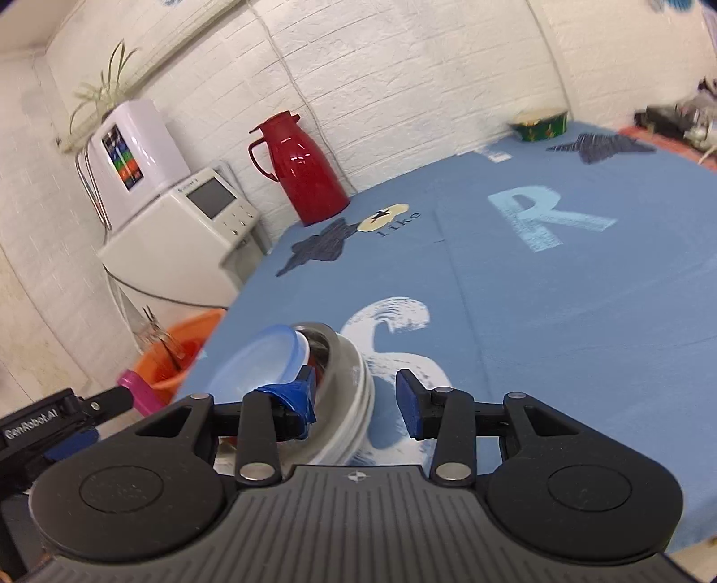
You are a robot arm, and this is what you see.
How far back from the lens is pixel (350, 76), in m? Reply in plain English. -> Estimated at 0.726 m.
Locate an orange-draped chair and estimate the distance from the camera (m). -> This image doesn't seem to have an orange-draped chair in it.
Could you estimate how far pixel (641, 227) is from the camera, in m? Reply in plain English. -> Depth: 0.264 m.
